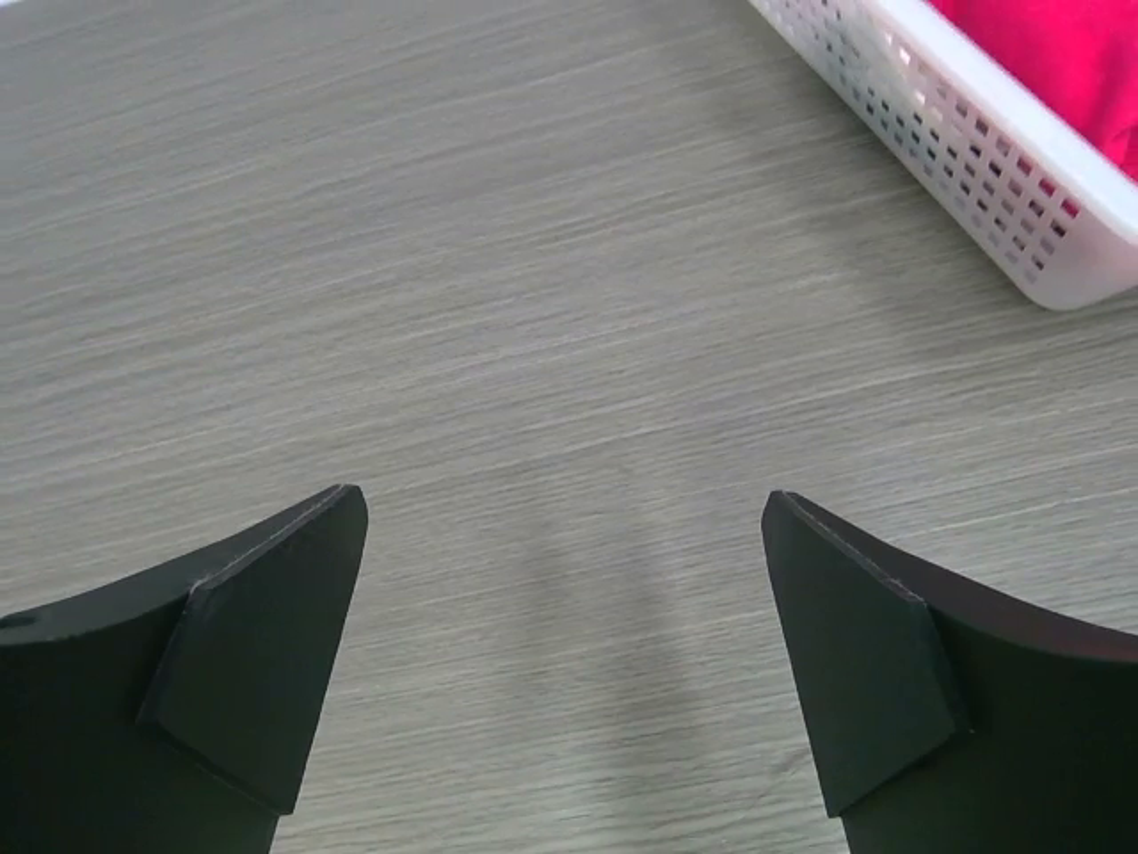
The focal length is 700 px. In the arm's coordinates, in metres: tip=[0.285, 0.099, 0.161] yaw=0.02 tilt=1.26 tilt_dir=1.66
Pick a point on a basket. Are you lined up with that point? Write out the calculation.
Basket: at (1028, 187)
Going straight down, the gripper lands at: (638, 600)
Gap right in the picture ≈ 0.145 m
Gap up in the picture ≈ 0.124 m
Picture right, in the arm's axes = (cos(yaw), sin(yaw)) = (cos(0.02), sin(0.02)) = (1.000, 0.020)
Picture up, in the arm's axes = (-sin(yaw), cos(yaw)) = (-0.020, 1.000)
Move = gap right * picture right + gap up * picture up = 0.145 * (1.000, 0.020) + 0.124 * (-0.020, 1.000) = (0.143, 0.127) m
Goal = tip + move = (0.285, 0.099) + (0.143, 0.127) = (0.428, 0.226) m
Length of the move = sqrt(0.143^2 + 0.127^2) = 0.191 m
Lined up (within 0.02 m)? 0.191 >= 0.02, so no
